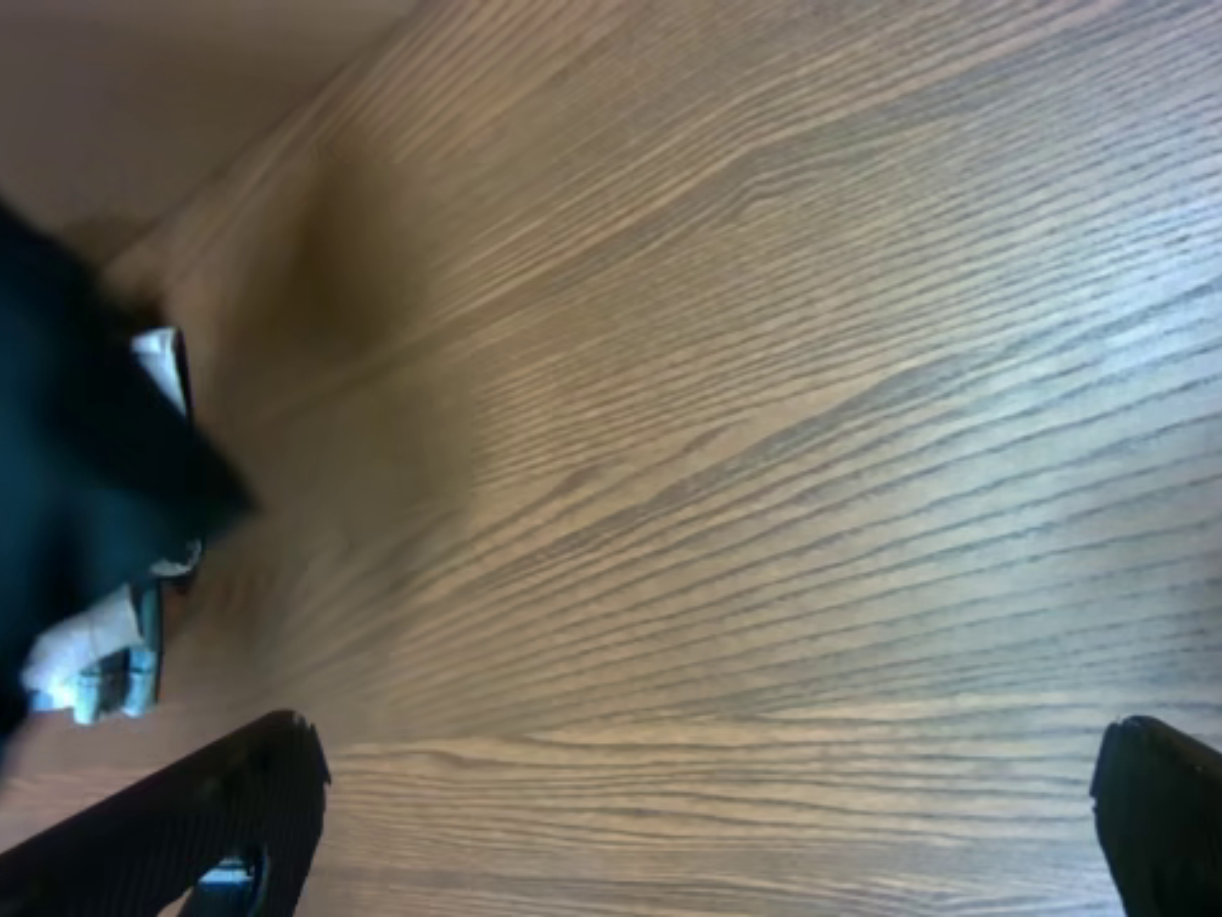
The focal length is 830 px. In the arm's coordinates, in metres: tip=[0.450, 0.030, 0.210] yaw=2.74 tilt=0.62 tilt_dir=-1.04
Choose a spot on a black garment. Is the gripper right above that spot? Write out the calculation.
Black garment: at (67, 482)
Spot straight below the gripper: (1030, 517)
Error right in the image: about -0.281 m
Error up in the image: about 0.011 m
Image right, in the arm's axes = (cos(yaw), sin(yaw)) = (cos(2.74), sin(2.74)) = (-0.920, 0.391)
Image up, in the arm's axes = (-sin(yaw), cos(yaw)) = (-0.391, -0.920)
Move = error right * image right + error up * image up = -0.281 * (-0.920, 0.391) + 0.011 * (-0.391, -0.920) = (0.254, -0.120) m
Goal = tip + move = (0.450, 0.030) + (0.254, -0.120) = (0.704, -0.090) m
Distance to move = sqrt(0.254^2 + (-0.120)^2) = 0.281 m
Lined up (within 0.02 m)? 0.281 >= 0.02, so no
